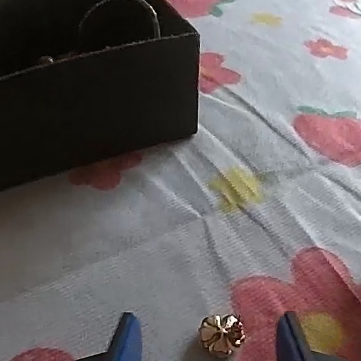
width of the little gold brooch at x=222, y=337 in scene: 0.6 inches
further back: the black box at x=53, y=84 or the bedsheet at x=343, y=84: the bedsheet
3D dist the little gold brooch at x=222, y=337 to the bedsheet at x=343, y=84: 7.3 inches
